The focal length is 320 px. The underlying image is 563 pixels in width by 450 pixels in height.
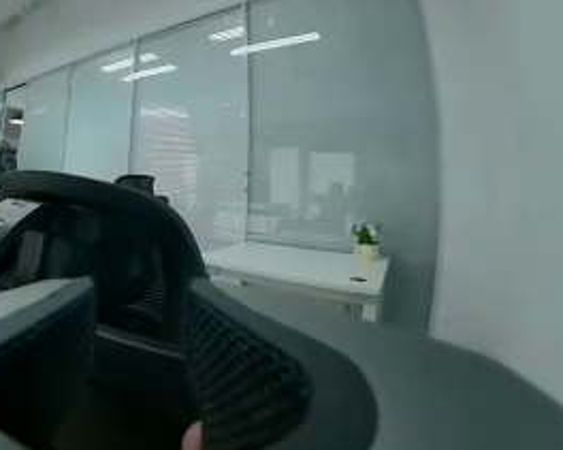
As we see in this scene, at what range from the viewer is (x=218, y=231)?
2155 millimetres

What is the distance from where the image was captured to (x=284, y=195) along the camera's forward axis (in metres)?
1.97

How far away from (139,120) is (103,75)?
71.5cm

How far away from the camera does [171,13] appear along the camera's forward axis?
207.0cm

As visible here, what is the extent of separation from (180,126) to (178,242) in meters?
2.10

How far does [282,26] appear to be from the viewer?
1.82 meters

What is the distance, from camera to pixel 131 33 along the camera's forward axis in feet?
7.31

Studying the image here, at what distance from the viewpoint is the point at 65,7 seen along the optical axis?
2540mm

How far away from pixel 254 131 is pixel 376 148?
0.71 metres

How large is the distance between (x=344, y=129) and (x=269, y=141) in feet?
1.45

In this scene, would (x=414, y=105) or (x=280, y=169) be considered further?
(x=280, y=169)

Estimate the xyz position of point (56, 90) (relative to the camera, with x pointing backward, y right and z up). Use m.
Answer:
(-2.717, -2.396, 1.411)

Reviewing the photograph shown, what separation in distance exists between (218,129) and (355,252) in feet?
3.66

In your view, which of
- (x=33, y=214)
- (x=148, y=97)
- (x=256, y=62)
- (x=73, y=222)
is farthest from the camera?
(x=148, y=97)

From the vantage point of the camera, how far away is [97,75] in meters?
2.45

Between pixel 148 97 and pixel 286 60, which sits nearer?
pixel 286 60

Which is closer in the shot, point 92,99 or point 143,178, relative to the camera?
point 143,178

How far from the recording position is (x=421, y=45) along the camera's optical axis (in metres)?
1.60

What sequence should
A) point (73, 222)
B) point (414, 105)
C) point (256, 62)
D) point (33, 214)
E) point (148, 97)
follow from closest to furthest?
point (33, 214)
point (73, 222)
point (414, 105)
point (256, 62)
point (148, 97)

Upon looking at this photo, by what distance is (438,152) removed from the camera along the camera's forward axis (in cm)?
166.1

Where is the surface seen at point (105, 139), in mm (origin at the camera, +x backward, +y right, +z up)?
(-2476, -1508, 709)

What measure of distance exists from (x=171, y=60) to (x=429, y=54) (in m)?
1.73

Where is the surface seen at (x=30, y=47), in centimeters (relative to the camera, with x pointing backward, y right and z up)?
(-285.0, -312.0, 221.8)
